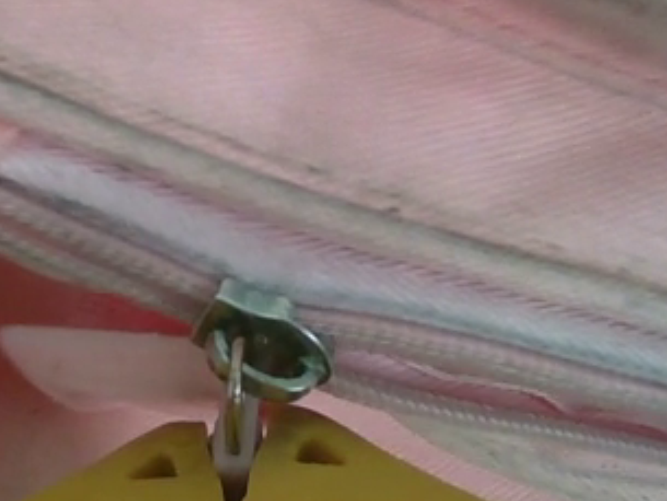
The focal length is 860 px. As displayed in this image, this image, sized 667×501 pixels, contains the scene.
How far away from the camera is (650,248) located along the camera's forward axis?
0.345 ft

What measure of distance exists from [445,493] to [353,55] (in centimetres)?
4.6

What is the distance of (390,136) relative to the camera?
0.10m

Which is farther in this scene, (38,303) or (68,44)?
(38,303)

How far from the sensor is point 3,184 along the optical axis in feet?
0.27

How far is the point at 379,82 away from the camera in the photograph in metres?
0.10

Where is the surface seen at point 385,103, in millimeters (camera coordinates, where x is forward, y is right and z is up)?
(95, 6, 16)

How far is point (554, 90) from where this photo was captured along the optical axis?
9.9 cm

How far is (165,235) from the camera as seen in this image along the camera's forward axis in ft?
0.29

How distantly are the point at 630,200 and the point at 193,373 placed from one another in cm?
5.6

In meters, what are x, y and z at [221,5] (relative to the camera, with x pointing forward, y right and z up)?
(0.090, -0.012, 0.027)

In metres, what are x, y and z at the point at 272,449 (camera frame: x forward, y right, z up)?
(0.085, -0.006, -0.019)

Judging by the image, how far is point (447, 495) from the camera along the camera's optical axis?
0.256 ft

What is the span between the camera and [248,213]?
92 millimetres

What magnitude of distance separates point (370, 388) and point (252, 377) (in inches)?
0.73

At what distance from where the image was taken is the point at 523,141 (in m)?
0.10

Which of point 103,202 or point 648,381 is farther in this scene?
point 648,381

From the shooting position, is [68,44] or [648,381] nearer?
[68,44]

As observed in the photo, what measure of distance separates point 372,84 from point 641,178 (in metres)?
0.03
